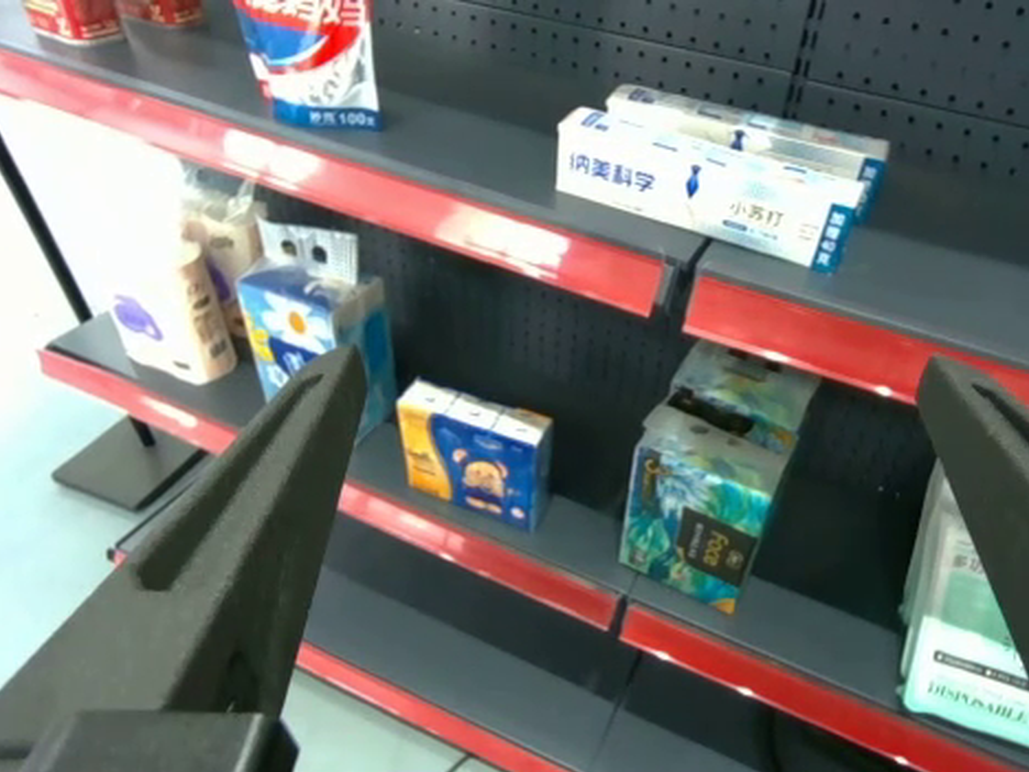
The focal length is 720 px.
the teal box at pixel (704, 487) width (real): 5.2 in
